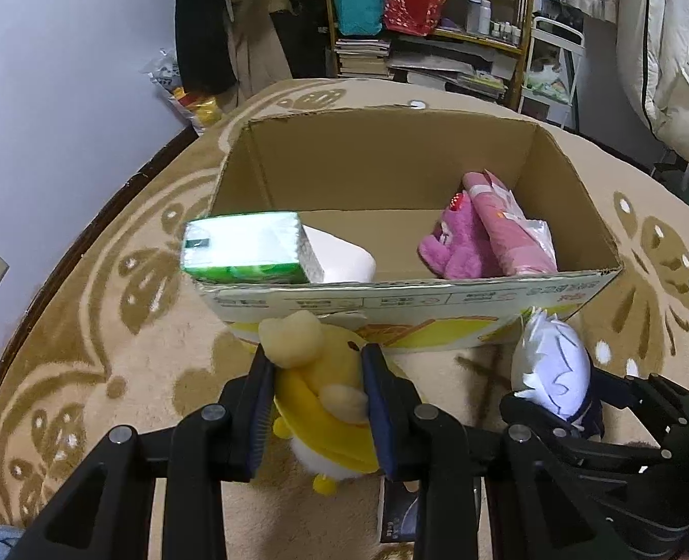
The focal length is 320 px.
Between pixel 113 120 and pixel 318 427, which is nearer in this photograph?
pixel 318 427

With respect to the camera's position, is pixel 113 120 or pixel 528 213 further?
pixel 113 120

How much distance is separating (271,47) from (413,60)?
0.499 m

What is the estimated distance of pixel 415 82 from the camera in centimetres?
96.0

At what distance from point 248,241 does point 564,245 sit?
218 millimetres

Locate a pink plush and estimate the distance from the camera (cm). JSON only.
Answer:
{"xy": [455, 250], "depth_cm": 23.0}

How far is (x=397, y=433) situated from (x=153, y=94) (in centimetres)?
128.2

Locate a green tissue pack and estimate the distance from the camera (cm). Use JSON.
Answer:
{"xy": [247, 250], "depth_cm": 12.3}

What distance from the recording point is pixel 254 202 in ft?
0.771

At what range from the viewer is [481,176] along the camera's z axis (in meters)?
0.242

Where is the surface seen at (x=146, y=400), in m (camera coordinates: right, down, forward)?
(-0.152, 0.096, 0.198)

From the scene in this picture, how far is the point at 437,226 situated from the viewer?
27.8 centimetres

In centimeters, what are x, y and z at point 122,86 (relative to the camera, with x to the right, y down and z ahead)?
(-74.3, -66.1, 72.0)

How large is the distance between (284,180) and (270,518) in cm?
26.0

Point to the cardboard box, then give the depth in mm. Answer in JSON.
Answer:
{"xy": [400, 290], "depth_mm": 134}

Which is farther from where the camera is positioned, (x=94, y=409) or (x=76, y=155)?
(x=76, y=155)

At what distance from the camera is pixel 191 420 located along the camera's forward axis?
69 millimetres

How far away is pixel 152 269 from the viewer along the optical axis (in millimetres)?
277

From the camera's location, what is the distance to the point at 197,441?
0.062 metres

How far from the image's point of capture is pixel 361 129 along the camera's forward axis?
8.44 inches

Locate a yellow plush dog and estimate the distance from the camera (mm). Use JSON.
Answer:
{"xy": [317, 398], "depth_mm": 102}
